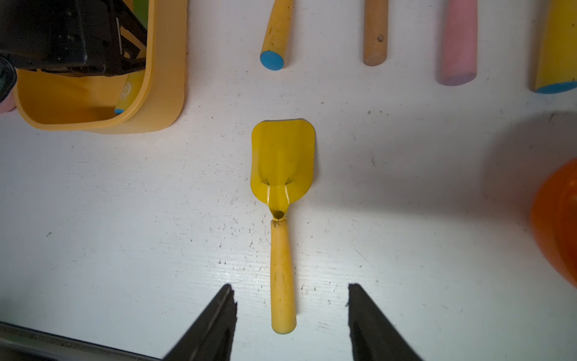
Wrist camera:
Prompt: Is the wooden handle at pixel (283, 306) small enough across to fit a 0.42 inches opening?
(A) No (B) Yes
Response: (A) No

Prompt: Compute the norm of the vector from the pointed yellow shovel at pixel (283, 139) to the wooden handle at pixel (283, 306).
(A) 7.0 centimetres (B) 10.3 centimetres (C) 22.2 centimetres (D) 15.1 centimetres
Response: (D) 15.1 centimetres

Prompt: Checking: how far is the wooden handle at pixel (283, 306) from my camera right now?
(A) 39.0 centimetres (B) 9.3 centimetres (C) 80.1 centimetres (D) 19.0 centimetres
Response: (D) 19.0 centimetres

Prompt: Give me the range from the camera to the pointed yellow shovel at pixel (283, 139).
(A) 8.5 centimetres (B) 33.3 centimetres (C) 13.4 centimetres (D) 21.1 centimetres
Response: (D) 21.1 centimetres

